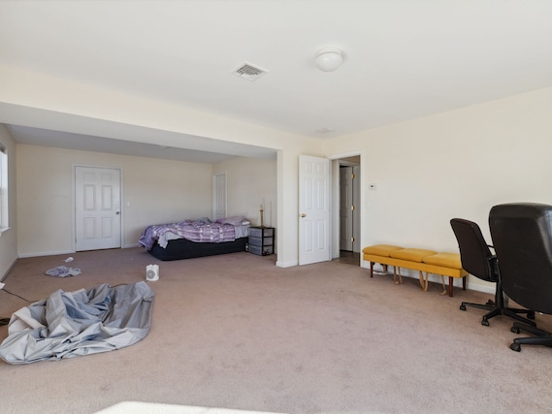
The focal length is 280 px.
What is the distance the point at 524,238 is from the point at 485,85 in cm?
190

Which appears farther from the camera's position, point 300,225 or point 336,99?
point 300,225

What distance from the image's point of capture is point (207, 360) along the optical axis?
2.03 m

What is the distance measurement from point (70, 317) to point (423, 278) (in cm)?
390

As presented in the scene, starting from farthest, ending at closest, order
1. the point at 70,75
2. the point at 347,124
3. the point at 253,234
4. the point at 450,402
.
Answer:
the point at 253,234
the point at 347,124
the point at 70,75
the point at 450,402

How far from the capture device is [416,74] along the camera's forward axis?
2648 mm

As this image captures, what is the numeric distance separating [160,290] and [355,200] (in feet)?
15.1

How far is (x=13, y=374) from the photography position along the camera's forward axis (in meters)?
1.90

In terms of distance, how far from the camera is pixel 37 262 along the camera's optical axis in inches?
217

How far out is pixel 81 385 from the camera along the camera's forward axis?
1.78 m

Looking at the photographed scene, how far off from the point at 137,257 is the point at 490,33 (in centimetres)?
642

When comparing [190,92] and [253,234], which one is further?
[253,234]

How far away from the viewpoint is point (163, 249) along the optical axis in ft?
18.2

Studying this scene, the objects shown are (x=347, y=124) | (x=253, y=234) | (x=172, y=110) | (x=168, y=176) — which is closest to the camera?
(x=172, y=110)

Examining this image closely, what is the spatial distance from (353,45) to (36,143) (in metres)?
6.69

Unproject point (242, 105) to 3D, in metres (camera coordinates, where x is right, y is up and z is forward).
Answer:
(-0.43, 1.30, 3.57)

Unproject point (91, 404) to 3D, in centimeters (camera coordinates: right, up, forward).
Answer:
(-103, -111, 160)

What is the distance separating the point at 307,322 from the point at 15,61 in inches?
140

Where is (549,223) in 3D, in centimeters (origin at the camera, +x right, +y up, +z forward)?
(177, -11, 173)

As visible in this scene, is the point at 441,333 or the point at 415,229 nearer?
the point at 441,333

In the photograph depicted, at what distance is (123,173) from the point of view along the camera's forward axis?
7254 mm

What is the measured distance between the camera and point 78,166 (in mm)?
6670

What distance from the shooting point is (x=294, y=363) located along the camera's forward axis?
1963mm
